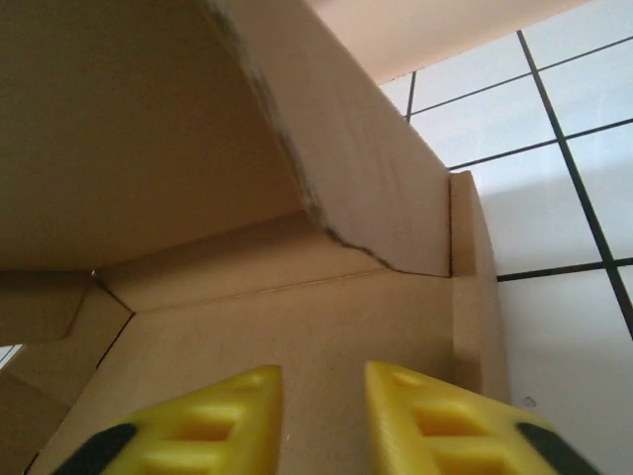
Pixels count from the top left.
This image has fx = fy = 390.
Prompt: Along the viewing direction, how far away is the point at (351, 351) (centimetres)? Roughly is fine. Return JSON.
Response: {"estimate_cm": 18}

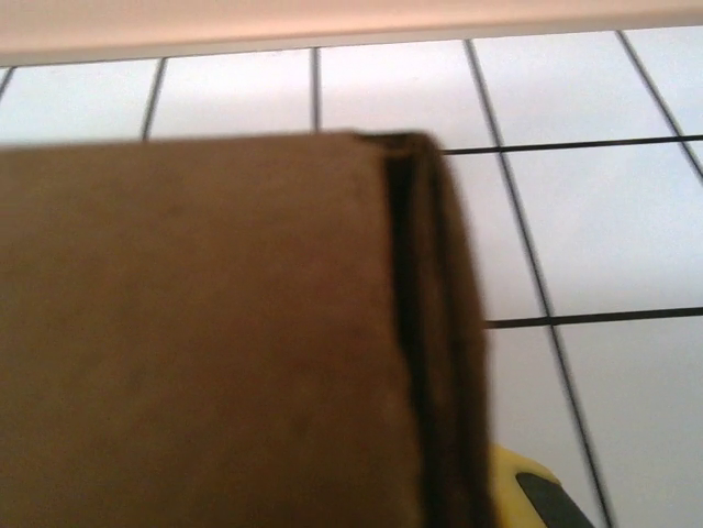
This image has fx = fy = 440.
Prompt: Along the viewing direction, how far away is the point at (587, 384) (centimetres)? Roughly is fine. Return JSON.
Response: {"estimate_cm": 17}

